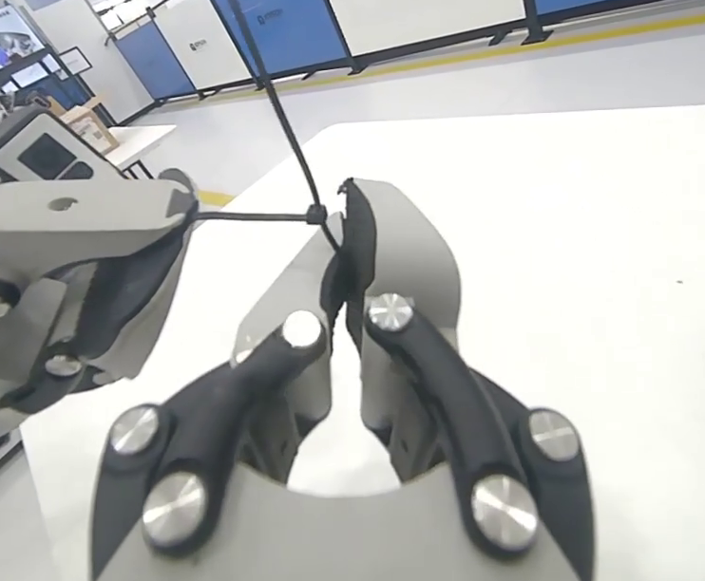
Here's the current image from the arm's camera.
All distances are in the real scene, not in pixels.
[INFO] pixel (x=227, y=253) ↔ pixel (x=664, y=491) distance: 0.46 meters
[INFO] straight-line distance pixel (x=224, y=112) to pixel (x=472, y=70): 2.25 meters
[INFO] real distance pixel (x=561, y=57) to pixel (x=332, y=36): 1.80 meters
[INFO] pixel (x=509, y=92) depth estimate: 1.82 meters
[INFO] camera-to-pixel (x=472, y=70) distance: 2.14 meters
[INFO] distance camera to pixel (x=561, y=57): 1.83 meters
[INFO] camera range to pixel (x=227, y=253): 0.54 meters
